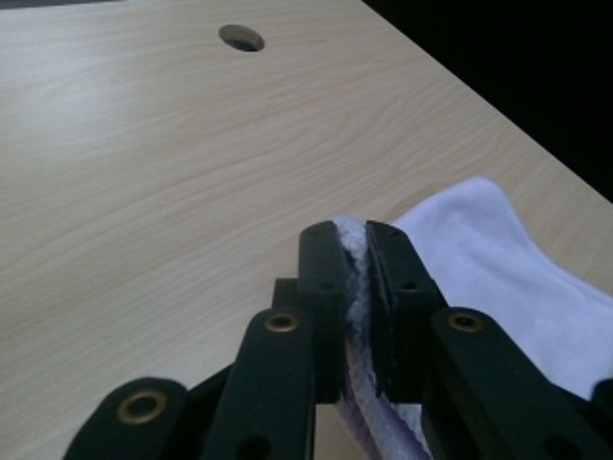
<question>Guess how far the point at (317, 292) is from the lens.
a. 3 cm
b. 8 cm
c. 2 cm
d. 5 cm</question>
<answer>b.</answer>
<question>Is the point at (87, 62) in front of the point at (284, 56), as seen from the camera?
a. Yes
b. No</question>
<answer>a.</answer>
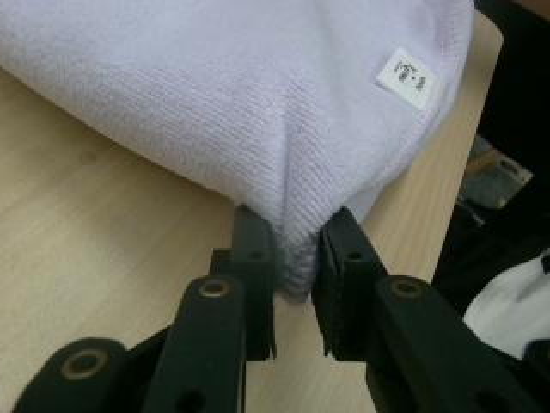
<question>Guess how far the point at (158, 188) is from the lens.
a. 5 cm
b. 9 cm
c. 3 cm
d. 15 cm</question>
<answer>d.</answer>
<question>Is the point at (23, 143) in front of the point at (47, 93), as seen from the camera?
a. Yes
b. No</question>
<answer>b.</answer>
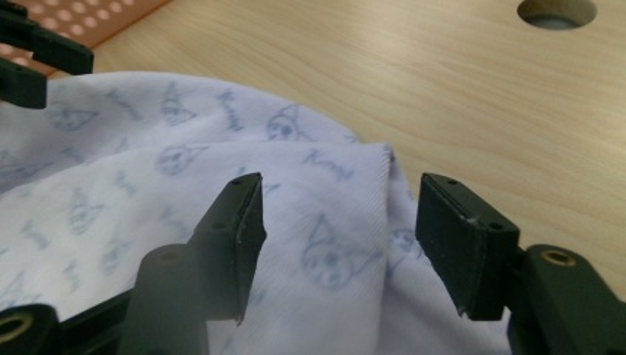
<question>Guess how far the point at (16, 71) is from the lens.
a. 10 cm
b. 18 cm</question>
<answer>b.</answer>
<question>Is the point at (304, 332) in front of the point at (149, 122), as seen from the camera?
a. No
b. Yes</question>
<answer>b.</answer>
